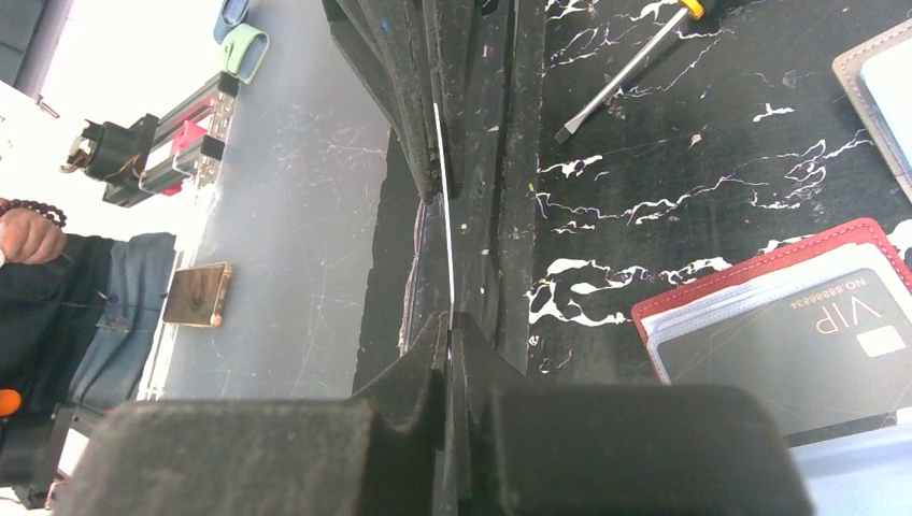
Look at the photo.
How far are the pincers' tips from the red card holder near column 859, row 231 in millimetres? Digits only.
Answer:
178
Quick sanity check: is the black VIP card closer than 73 millimetres to the end effector tips?
Answer:
no
